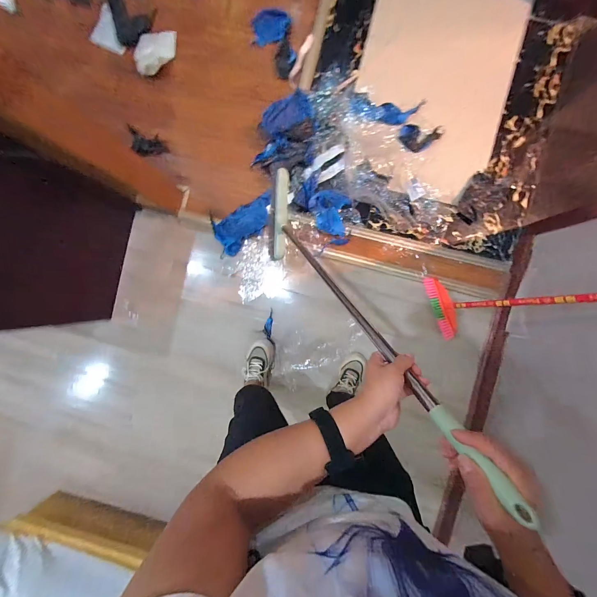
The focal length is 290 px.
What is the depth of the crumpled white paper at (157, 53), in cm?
118.5
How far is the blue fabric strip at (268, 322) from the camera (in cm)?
118.3
